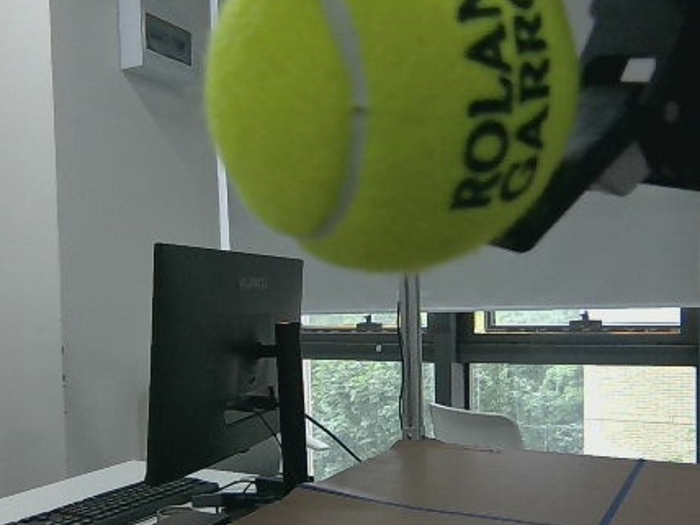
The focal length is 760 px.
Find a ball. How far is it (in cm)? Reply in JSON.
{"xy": [393, 74], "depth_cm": 12.0}
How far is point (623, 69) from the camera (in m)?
0.184
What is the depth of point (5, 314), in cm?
235.3
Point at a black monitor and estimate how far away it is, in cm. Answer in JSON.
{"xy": [226, 306], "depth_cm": 113.7}
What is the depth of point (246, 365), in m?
1.209
